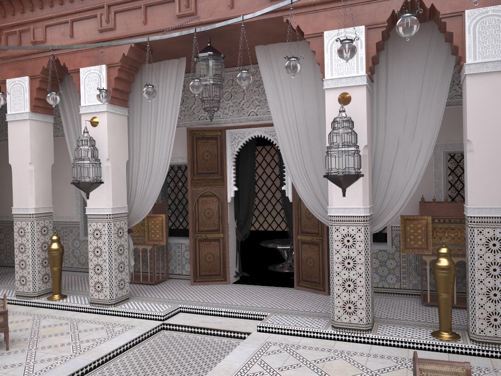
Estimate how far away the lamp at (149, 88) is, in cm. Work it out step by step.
Opposite edges: (148, 38), (143, 96)
True span ≈ 33.9 cm
Span in pixels = √((148 − 143)² + (96 − 38)²) = 58 px
Focal length ≈ 430 px
Depth = focal length × true span / span in pixels = 430 × 33.9 / 58 = 251.3 cm
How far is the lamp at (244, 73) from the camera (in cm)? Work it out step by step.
Opposite edges: (243, 15), (239, 84)
True span ≈ 35.7 cm
Span in pixels = √((243 − 239)² + (84 − 15)²) = 69 px
Depth = focal length × true span / span in pixels = 430 × 35.7 / 69 = 222.5 cm
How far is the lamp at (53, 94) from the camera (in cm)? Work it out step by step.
Opposite edges: (52, 49), (47, 101)
True span ≈ 31.7 cm
Span in pixels = √((52 − 47)² + (101 − 49)²) = 52 px
Depth = focal length × true span / span in pixels = 430 × 31.7 / 52 = 262.1 cm
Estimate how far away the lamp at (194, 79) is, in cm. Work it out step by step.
Opposite edges: (195, 28), (195, 95)
True span ≈ 36.9 cm
Span in pixels = 95 − 28 = 67 px
Depth = focal length × true span / span in pixels = 430 × 36.9 / 67 = 236.8 cm
